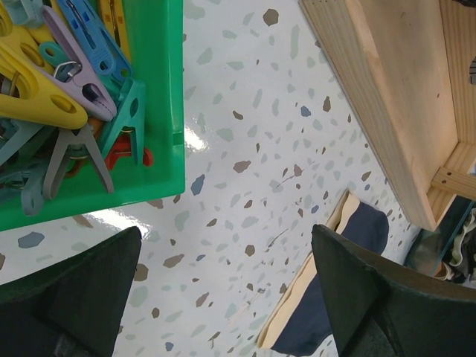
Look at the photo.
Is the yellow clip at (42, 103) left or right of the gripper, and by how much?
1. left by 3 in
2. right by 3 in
1
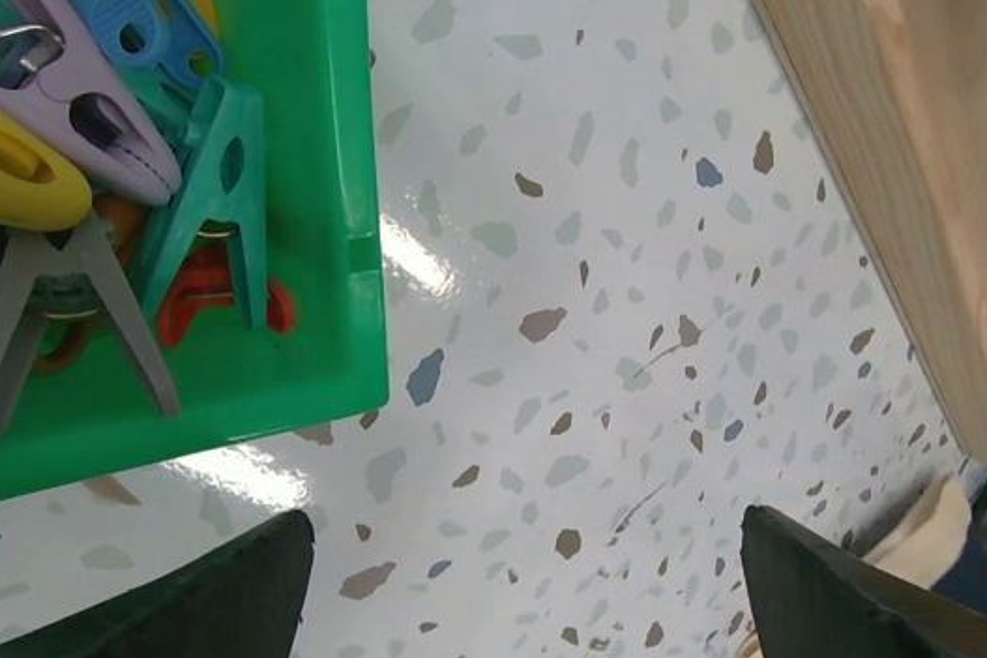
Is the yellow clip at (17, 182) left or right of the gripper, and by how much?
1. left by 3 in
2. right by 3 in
1
